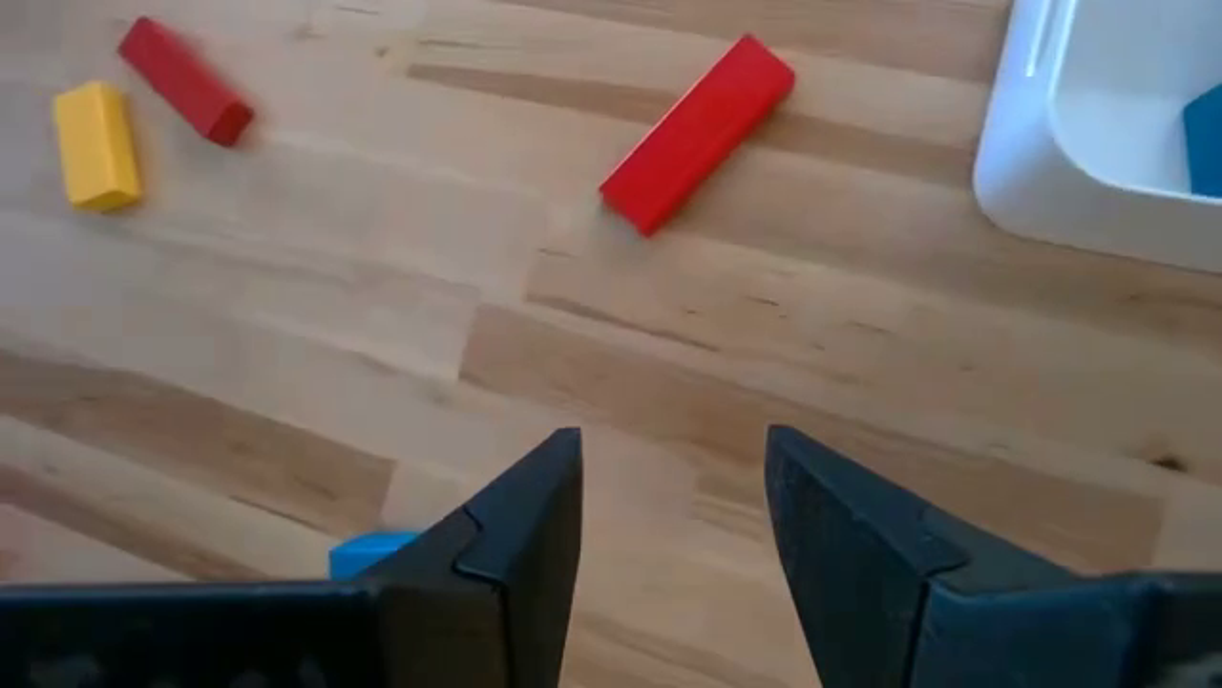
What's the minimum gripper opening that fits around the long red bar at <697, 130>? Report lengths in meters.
Just about 0.031m.
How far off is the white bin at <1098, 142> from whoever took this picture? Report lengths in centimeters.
The depth is 24.4cm.
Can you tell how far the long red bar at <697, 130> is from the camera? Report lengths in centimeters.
It's 26.0cm away.
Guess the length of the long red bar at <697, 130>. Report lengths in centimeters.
It's 9.1cm long.
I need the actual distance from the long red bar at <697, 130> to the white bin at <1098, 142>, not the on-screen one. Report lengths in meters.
About 0.159m apart.
